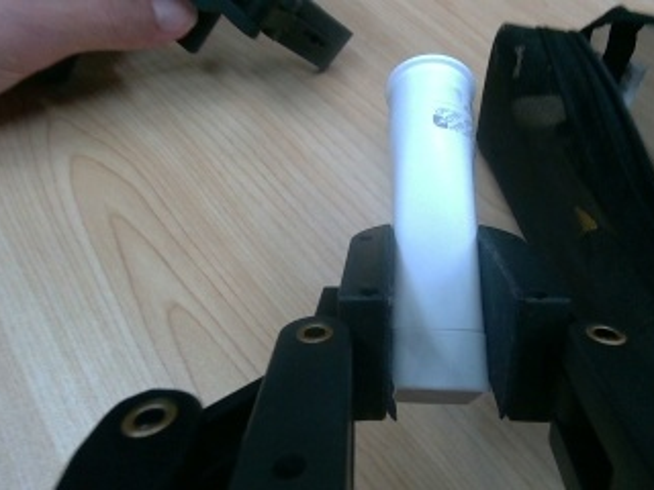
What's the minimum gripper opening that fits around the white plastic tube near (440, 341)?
Looks like 20 mm.
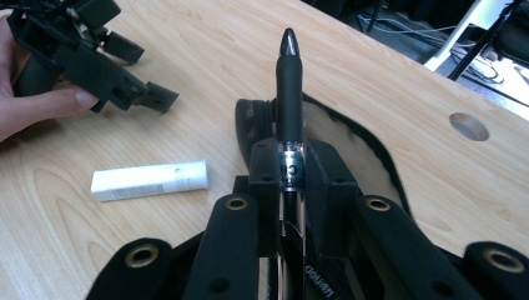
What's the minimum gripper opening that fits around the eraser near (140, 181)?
Looks like 22 mm.
